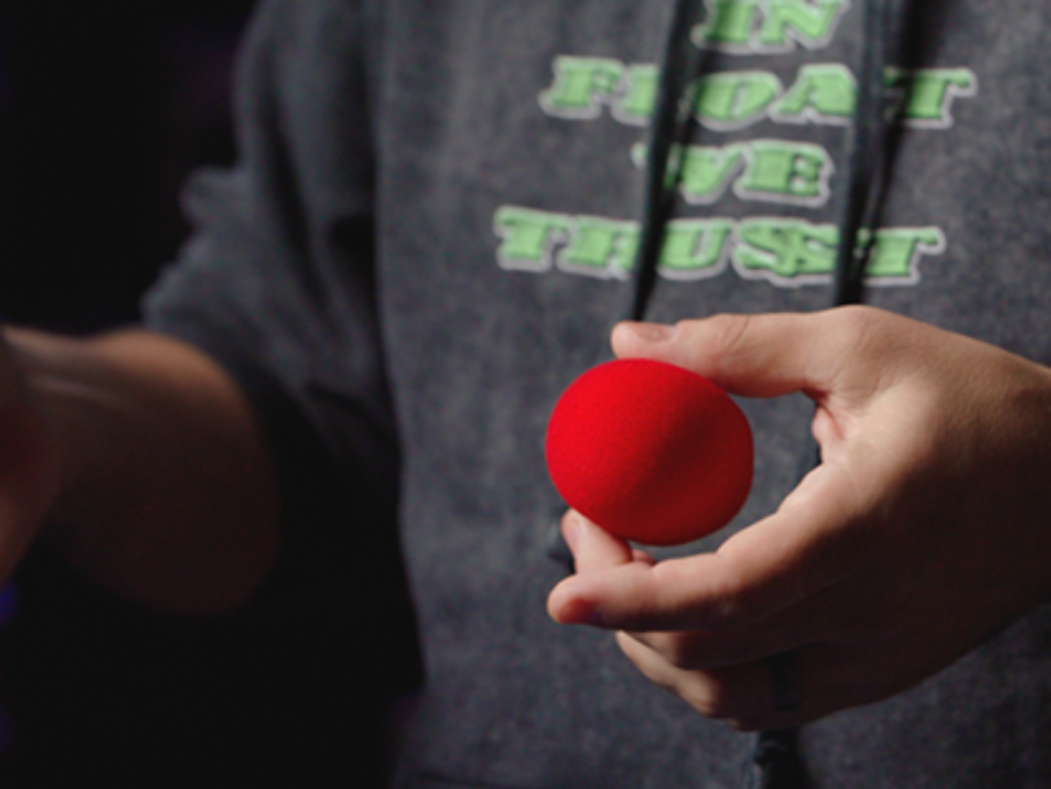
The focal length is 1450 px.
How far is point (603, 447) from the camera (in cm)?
32.7
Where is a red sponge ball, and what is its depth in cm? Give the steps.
Location: (651, 452)
Edge pixels: (553, 417), (749, 490)
Size in the image = √((749 - 553)² + (490 - 417)²) = 209 px
Real size ≈ 4.7 cm
Depth = focal length × real size / size in the image = 1450 × 4.7 / 209 = 32.6 cm
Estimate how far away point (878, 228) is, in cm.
41.1
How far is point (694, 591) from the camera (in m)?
0.286
